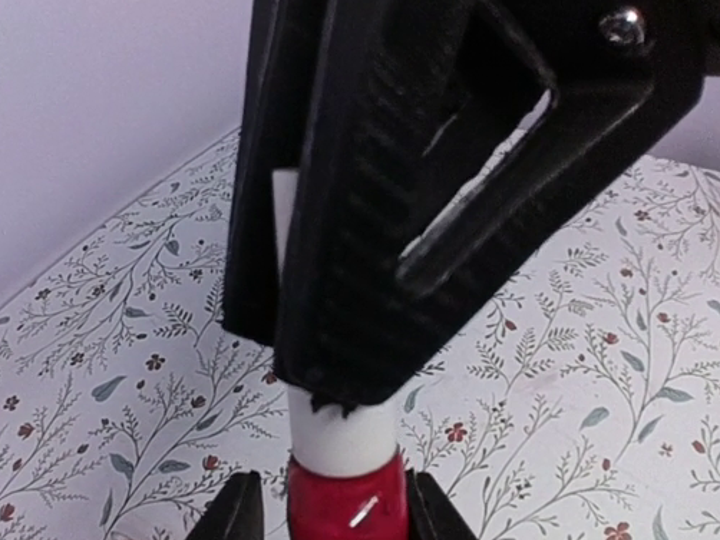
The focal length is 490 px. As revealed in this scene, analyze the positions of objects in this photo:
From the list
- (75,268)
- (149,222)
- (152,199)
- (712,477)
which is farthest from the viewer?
(152,199)

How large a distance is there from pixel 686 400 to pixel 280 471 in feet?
0.919

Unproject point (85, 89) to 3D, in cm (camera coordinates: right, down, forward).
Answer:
(-32.3, -21.2, 48.6)

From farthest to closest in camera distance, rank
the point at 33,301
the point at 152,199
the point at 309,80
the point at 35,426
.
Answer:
the point at 152,199 > the point at 33,301 > the point at 35,426 > the point at 309,80

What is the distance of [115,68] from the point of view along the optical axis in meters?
0.515

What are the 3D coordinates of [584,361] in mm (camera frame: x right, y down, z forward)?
(162, 67, 325)

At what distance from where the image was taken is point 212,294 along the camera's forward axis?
0.421m

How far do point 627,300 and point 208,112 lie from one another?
604 millimetres

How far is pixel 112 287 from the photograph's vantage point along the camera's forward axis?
441 millimetres

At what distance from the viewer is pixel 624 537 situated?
0.225 metres

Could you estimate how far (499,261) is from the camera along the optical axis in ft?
0.195

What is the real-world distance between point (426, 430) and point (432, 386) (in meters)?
0.035

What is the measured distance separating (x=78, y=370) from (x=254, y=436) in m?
0.177

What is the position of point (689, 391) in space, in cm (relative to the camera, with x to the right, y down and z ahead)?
(23.5, 8.9, 28.9)

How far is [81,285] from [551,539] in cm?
46.8

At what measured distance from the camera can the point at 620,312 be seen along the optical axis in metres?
0.354

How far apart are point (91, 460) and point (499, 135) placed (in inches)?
13.51

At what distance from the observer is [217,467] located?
292 millimetres

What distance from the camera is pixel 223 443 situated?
305mm

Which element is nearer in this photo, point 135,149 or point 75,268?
point 75,268

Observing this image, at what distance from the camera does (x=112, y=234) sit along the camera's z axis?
0.513 m

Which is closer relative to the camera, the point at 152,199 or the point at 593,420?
the point at 593,420

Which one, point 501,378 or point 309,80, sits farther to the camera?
point 501,378
